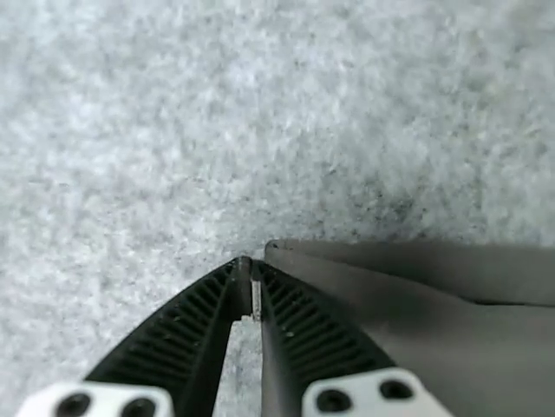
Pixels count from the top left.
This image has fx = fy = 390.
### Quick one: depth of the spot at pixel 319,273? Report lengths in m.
0.118 m

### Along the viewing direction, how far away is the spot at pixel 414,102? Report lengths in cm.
10.5 cm

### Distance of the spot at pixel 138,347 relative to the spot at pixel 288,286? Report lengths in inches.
1.7 in

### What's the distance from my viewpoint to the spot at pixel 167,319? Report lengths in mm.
97 mm

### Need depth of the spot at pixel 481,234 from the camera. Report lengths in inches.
4.7 in

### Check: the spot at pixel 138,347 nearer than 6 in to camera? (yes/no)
Yes

